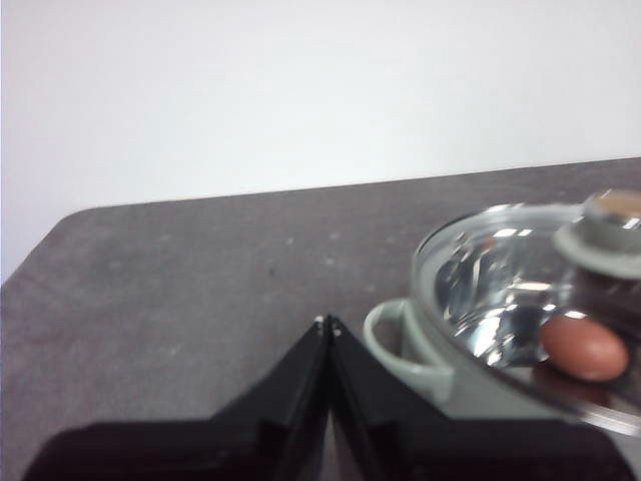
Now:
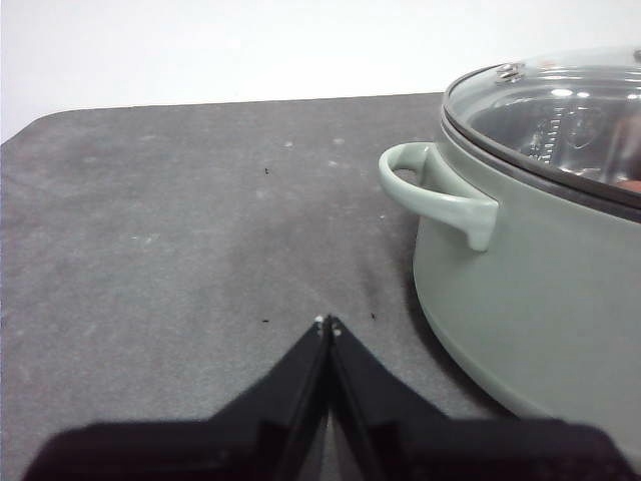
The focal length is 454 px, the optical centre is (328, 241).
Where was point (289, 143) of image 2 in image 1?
[291, 240]
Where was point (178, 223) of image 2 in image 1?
[197, 333]
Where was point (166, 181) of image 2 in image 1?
[184, 287]
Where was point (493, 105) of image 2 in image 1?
[456, 250]
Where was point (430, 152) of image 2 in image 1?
[404, 310]
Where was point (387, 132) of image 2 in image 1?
[377, 226]
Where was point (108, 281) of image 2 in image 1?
[141, 396]
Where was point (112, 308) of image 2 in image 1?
hidden
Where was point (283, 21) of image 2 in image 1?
[283, 125]
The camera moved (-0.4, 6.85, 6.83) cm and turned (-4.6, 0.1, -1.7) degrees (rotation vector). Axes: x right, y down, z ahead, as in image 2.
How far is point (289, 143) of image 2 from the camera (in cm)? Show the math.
Match in image 1: (291, 240)
Lens distortion: small
Corrected for the turn = (291, 240) rotated by (4.6, -0.1, 1.7) degrees = (291, 202)
Shift in y = 202 - 143 = 59 px
Pixels from centre = 202 - 241 = -39 px
Depth = (focal length · move down - pixels from centre · move ahead) / shift = (454 · 6.85 - (-39) · 6.83) / 59 = (3109.9 - (-266.37)) / 59 = 3376.27 / 59 = 57.2 cm
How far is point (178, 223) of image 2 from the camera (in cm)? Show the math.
Match in image 1: (197, 333)
Lens distortion: small
Corrected for the turn = (197, 333) rotated by (4.6, -0.1, 1.7) degrees = (196, 292)
Shift in y = 292 - 223 = 69 px
Pixels from centre = 292 - 241 = 51 px
Depth = (focal length · move down - pixels from centre · move ahead) / shift = (454 · 6.85 - 51 · 6.83) / 69 = (3109.9 - 348.33) / 69 = 2761.57 / 69 = 40.0 cm
